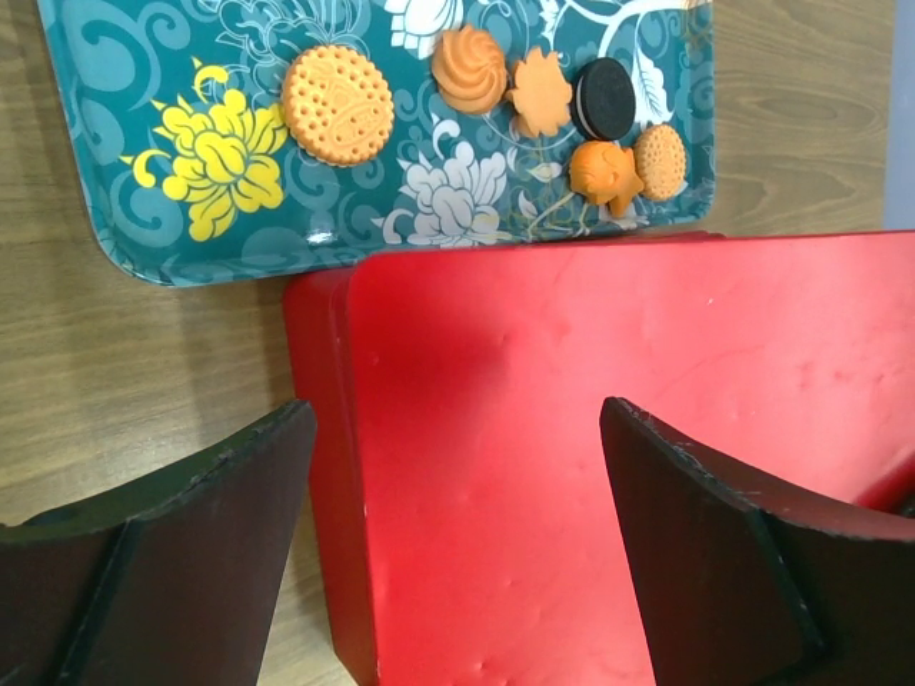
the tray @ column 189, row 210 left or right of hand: left
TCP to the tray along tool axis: 3.8 in
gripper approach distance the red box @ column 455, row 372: 0.7 in
